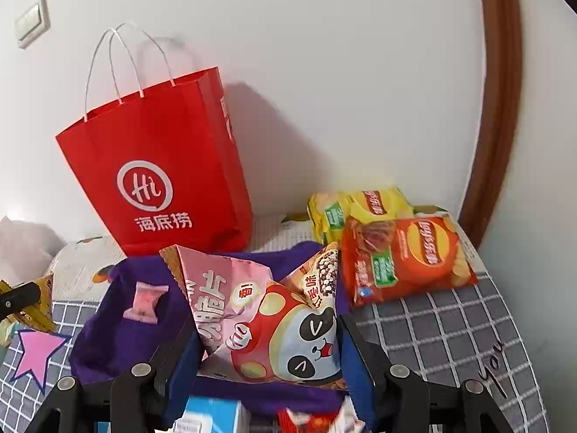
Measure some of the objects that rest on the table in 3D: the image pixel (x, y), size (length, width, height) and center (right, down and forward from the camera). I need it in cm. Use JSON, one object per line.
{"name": "red chip bag", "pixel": [383, 260], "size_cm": [19.4, 9.4, 7.0], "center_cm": [16.6, 5.3, 33.0]}
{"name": "pink wrapped candy bar", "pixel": [146, 297], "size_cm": [6.5, 4.9, 2.6], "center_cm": [-20.6, 12.1, 33.5]}

